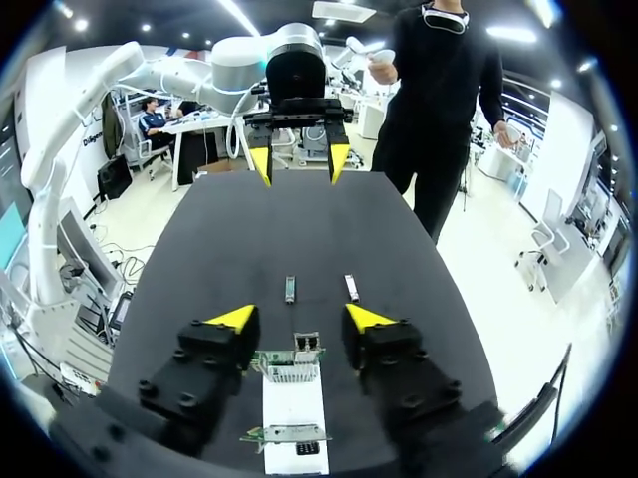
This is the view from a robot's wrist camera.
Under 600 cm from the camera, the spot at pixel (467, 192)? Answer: yep
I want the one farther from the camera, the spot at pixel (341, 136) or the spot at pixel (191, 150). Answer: spot at pixel (191, 150)
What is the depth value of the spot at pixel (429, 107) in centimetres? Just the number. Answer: 54.5
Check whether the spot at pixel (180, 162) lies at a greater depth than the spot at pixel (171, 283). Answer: yep
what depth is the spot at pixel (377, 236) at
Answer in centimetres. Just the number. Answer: 45.9
